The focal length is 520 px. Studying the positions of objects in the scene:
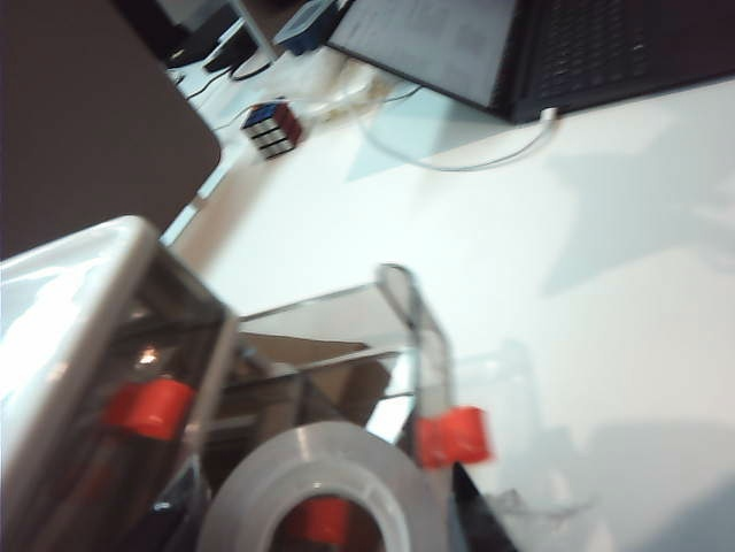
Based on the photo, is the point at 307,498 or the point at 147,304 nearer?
the point at 307,498

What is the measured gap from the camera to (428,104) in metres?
0.686

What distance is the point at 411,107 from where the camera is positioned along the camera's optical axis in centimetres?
70.4

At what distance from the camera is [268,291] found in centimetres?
57.5

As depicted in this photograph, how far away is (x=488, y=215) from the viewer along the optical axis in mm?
489

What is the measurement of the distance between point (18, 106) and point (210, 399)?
0.549 metres

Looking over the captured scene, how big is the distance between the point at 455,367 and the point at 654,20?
0.447 meters

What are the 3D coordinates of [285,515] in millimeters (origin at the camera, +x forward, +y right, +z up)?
(99, -17, -45)

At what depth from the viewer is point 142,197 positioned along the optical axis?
2.288 ft

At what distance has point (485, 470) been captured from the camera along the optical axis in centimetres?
33.2

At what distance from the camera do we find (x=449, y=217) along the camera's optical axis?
51.4 cm

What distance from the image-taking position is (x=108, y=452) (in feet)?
0.515

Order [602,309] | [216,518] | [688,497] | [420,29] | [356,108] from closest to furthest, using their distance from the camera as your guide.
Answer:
1. [216,518]
2. [688,497]
3. [602,309]
4. [420,29]
5. [356,108]

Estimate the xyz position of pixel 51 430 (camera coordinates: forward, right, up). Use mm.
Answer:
(141, -88, -41)

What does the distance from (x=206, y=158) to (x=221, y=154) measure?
3.2 centimetres

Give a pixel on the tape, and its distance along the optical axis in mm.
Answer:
[264,483], 100 mm

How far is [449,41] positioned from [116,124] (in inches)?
16.78

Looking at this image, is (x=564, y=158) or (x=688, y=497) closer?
(x=688, y=497)
